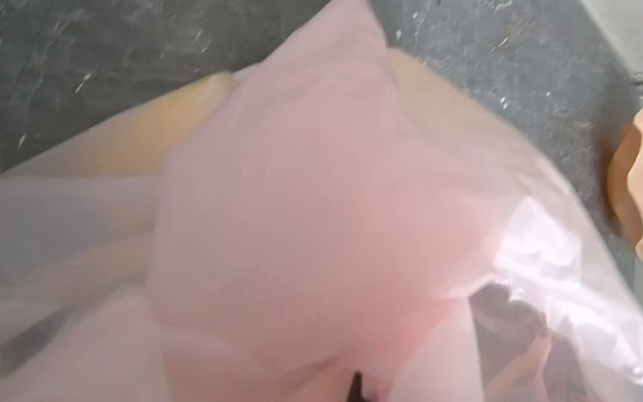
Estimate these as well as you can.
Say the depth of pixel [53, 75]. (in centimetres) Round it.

21

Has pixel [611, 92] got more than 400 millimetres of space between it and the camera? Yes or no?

Yes

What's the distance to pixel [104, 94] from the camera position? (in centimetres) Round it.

22

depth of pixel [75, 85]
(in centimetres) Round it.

21

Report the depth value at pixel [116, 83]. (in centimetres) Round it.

22

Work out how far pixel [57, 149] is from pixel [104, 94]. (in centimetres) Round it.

3

